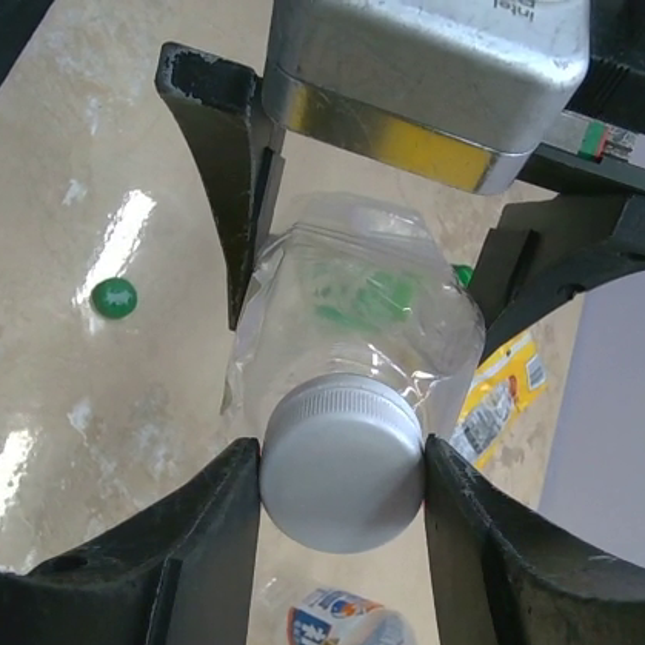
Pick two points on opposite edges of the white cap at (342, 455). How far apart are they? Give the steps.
True span ≈ 4.4 cm
Opposite edges: (342, 374), (342, 551)
Span in the image = 551 - 374 = 177 px
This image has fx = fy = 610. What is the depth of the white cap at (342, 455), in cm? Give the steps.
Depth = focal length · true span / span in the image = 610 · 4.4 / 177 = 15.2 cm
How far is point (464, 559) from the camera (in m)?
0.098
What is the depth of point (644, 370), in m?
0.758
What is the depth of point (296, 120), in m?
0.090
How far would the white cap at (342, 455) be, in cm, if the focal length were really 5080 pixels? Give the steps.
Depth = focal length · true span / span in the image = 5080 · 4.4 / 177 = 126.3 cm
